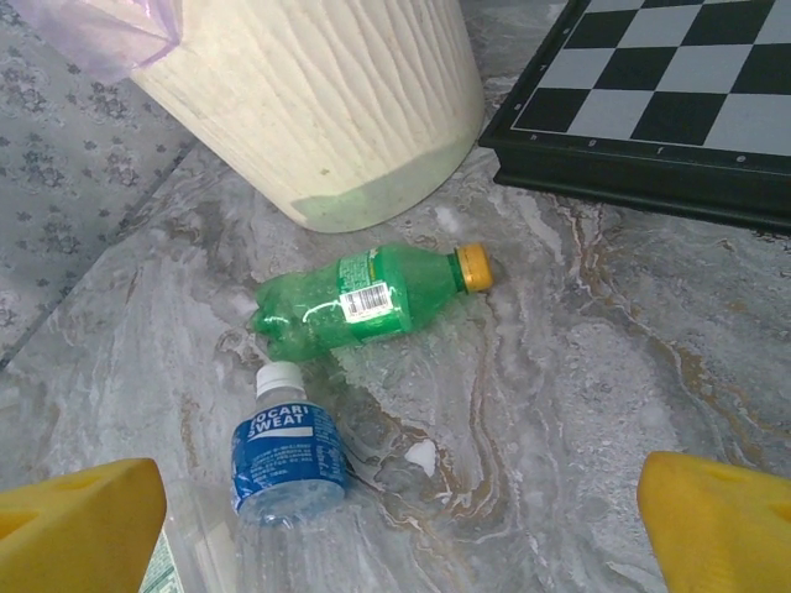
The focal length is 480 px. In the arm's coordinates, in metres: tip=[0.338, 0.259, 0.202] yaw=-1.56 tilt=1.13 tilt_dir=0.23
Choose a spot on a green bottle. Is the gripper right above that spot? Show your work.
Green bottle: at (386, 290)
Spot straight below the gripper: (566, 577)
Error right in the image: about -0.065 m
Error up in the image: about 0.153 m
Image right, in the arm's axes = (cos(yaw), sin(yaw)) = (cos(-1.56), sin(-1.56)) = (0.011, -1.000)
Image up, in the arm's axes = (-sin(yaw), cos(yaw)) = (1.000, 0.011)
Move = error right * image right + error up * image up = -0.065 * (0.011, -1.000) + 0.153 * (1.000, 0.011) = (0.152, 0.067) m
Goal = tip + move = (0.338, 0.259) + (0.152, 0.067) = (0.490, 0.326) m
Distance to move = sqrt(0.152^2 + 0.067^2) = 0.166 m
Lined up (within 0.02 m)? 0.166 >= 0.02, so no
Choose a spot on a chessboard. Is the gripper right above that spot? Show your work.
Chessboard: at (649, 104)
Spot straight below the gripper: (566, 577)
Error right in the image: about 0.112 m
Error up in the image: about 0.240 m
Image right, in the arm's axes = (cos(yaw), sin(yaw)) = (cos(-1.56), sin(-1.56)) = (0.011, -1.000)
Image up, in the arm's axes = (-sin(yaw), cos(yaw)) = (1.000, 0.011)
Move = error right * image right + error up * image up = 0.112 * (0.011, -1.000) + 0.240 * (1.000, 0.011) = (0.241, -0.109) m
Goal = tip + move = (0.338, 0.259) + (0.241, -0.109) = (0.579, 0.150) m
Distance to move = sqrt(0.241^2 + (-0.109)^2) = 0.265 m
Lined up (within 0.02 m)? 0.265 >= 0.02, so no
